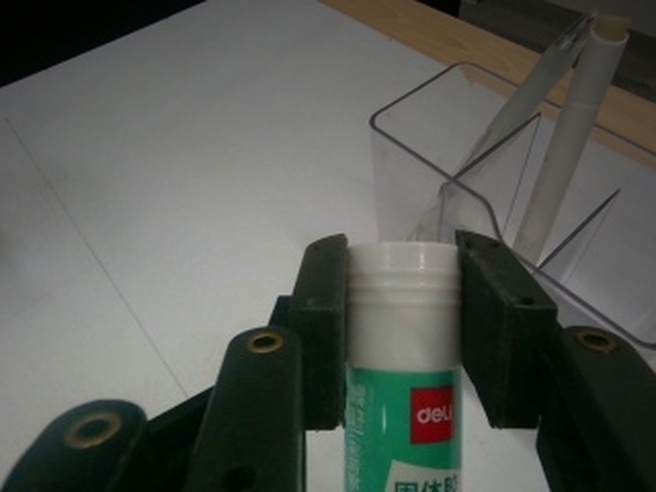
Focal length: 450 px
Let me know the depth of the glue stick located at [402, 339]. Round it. Depth: 9 cm.
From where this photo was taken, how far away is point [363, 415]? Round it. Depth: 9 cm.
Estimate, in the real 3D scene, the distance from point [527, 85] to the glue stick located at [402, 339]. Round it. They're about 13 cm apart.
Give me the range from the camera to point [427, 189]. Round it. About 17 cm.
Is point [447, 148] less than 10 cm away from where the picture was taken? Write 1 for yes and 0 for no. 0
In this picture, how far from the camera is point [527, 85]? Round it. About 17 cm.
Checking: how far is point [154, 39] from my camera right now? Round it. The depth is 44 cm.
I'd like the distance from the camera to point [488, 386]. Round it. Depth: 8 cm.
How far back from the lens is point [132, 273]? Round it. Around 27 cm.
